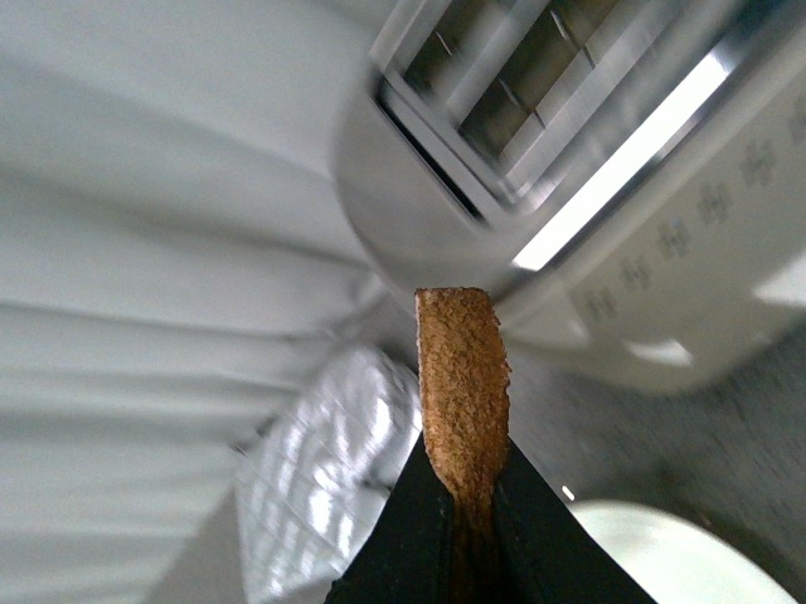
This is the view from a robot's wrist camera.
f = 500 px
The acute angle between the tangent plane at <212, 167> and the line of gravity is 2°.
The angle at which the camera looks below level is 40°.
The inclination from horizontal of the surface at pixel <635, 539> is 20°.
